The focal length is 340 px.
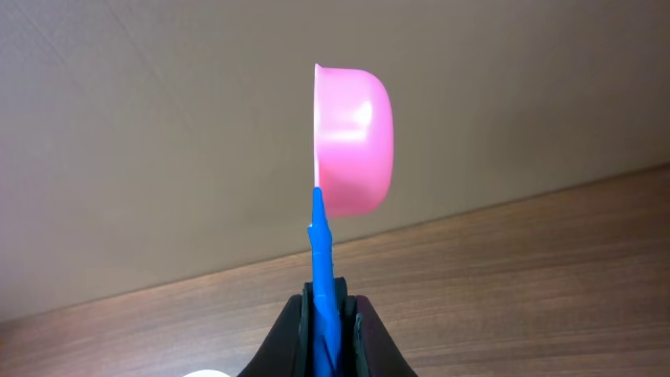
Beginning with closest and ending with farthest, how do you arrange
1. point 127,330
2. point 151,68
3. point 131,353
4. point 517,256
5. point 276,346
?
point 276,346 < point 151,68 < point 517,256 < point 131,353 < point 127,330

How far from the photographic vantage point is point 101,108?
443 mm

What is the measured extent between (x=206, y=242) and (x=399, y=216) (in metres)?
0.362

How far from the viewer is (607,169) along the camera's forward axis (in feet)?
1.776

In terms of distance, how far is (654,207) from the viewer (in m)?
0.494

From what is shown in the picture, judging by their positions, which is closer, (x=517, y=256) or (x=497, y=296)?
(x=497, y=296)

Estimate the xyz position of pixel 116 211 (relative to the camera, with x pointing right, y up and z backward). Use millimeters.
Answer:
(-368, -39, -577)

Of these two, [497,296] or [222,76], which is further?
[497,296]

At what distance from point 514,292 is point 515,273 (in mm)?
30

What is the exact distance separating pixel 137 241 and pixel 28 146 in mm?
232

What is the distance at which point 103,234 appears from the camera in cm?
61.7

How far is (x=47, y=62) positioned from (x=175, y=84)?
14.6cm

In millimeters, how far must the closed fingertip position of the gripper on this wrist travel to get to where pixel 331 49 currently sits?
361

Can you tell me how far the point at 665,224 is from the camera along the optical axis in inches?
18.60

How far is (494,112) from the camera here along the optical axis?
462mm

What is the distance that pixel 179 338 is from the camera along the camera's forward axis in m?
0.614

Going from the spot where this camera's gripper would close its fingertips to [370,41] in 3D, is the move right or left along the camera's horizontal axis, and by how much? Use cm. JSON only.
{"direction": "right", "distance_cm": 4.5}

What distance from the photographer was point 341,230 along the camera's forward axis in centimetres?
62.8

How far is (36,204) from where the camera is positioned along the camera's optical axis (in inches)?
22.07

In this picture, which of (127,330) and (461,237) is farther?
(127,330)

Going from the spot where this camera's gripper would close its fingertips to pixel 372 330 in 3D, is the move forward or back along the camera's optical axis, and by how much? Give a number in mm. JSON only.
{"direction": "back", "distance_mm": 23}

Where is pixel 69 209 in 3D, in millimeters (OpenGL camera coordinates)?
(-446, -37, -572)

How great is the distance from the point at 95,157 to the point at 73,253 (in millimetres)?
277

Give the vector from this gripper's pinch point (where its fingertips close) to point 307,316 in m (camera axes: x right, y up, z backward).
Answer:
(-0.006, 0.004, 0.014)

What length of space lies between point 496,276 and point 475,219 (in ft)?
0.370

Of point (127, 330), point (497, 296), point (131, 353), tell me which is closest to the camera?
point (497, 296)

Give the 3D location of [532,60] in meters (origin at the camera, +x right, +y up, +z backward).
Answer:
(0.246, 0.156, -0.412)
